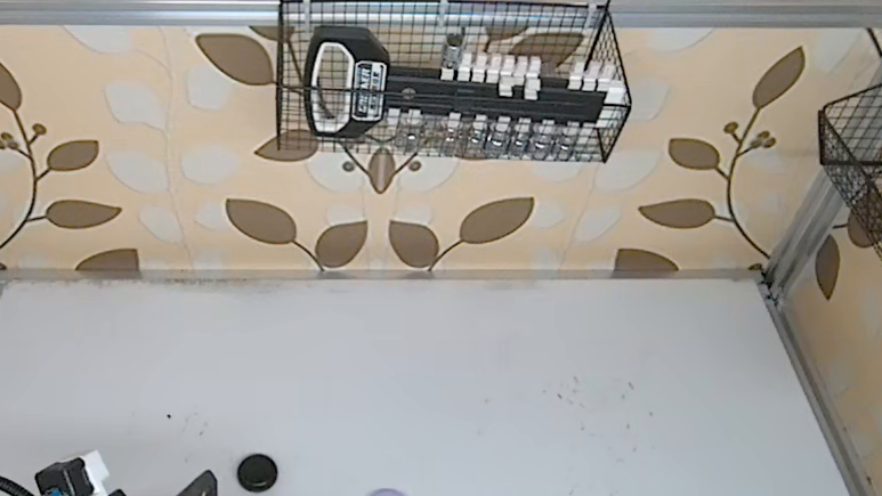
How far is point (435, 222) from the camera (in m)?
1.193
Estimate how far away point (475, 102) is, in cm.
84.6
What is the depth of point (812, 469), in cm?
102.4
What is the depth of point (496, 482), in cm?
102.0
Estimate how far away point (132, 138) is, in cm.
108.6
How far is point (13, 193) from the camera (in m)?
1.157
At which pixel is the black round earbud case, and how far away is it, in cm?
(257, 472), 101.0 cm
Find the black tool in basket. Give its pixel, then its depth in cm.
(352, 89), 85.2 cm
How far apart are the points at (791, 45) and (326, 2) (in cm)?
54.8
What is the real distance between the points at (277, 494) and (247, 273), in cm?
37.4
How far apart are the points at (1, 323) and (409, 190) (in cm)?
60.0
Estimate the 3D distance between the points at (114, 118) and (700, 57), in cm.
71.1
